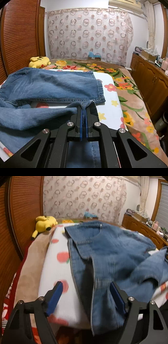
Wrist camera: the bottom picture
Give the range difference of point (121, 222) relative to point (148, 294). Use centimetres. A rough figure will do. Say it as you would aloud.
one hundred ninety-seven centimetres
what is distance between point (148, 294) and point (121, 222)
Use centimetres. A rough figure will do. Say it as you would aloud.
two hundred fifty-two centimetres
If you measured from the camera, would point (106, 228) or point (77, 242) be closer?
point (77, 242)
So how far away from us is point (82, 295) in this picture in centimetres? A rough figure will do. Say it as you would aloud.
fifteen centimetres
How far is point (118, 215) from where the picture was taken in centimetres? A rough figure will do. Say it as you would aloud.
one hundred eighty-nine centimetres
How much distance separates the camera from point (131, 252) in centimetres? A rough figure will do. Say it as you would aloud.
twenty-five centimetres
